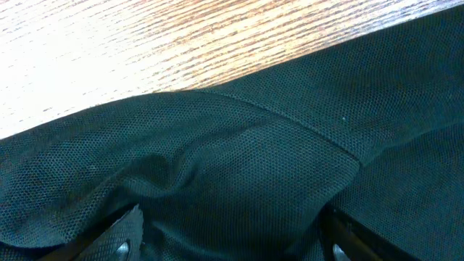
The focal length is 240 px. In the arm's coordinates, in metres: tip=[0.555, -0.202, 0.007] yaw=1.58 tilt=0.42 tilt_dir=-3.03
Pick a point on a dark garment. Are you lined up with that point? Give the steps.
Dark garment: pixel (332, 129)
Going straight down, the gripper lands at: (230, 214)
Offset right in the image ~ 0.035 m
Offset up in the image ~ 0.036 m
Image right, in the arm's axes = (cos(yaw), sin(yaw)) = (cos(1.58), sin(1.58)) = (-0.009, 1.000)
Image up, in the arm's axes = (-sin(yaw), cos(yaw)) = (-1.000, -0.009)
Move = offset right * image right + offset up * image up = 0.035 * (-0.009, 1.000) + 0.036 * (-1.000, -0.009) = (-0.036, 0.035) m
Goal = tip + move = (0.555, -0.202) + (-0.036, 0.035) = (0.519, -0.167) m
Distance to move = sqrt((-0.036)**2 + 0.035**2) = 0.050 m
Lined up (within 0.02 m)? 0.050 >= 0.02, so no
